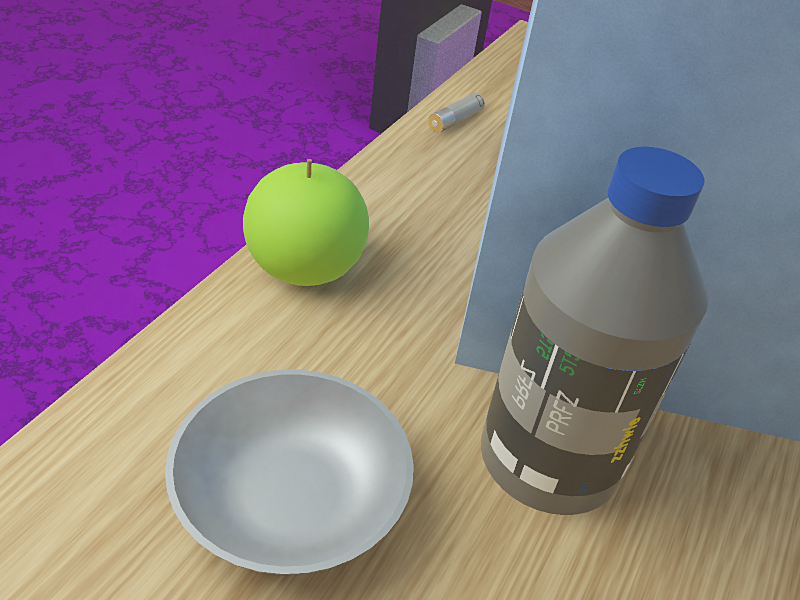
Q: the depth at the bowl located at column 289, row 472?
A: roughly 36.5 centimetres
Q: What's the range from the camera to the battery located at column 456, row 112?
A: roughly 59.6 centimetres
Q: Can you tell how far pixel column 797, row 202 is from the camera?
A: roughly 33.1 centimetres
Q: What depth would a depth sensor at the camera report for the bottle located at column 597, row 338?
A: roughly 29.7 centimetres
